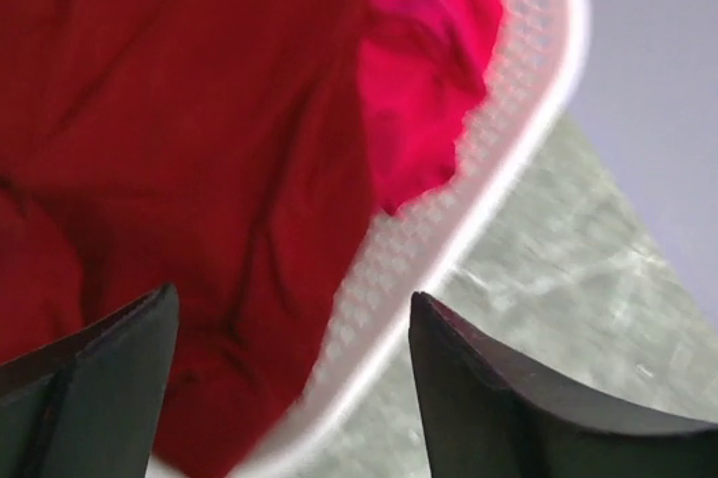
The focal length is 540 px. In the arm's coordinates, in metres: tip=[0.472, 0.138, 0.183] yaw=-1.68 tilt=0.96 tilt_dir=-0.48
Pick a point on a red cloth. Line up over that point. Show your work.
Red cloth: at (145, 82)
Going straight down, the gripper lands at: (192, 272)
Gap right in the picture ~ -0.025 m
Gap up in the picture ~ 0.080 m
Picture right, in the arm's axes = (cos(yaw), sin(yaw)) = (cos(-1.68), sin(-1.68)) = (-0.109, -0.994)
Picture up, in the arm's axes = (-sin(yaw), cos(yaw)) = (0.994, -0.109)
Move = gap right * picture right + gap up * picture up = -0.025 * (-0.109, -0.994) + 0.080 * (0.994, -0.109) = (0.082, 0.016) m
Goal = tip + move = (0.472, 0.138) + (0.082, 0.016) = (0.554, 0.154) m
Length of the move = sqrt(0.082**2 + 0.016**2) = 0.084 m
Already lined up (within 0.02 m)? 0.084 >= 0.02, so no
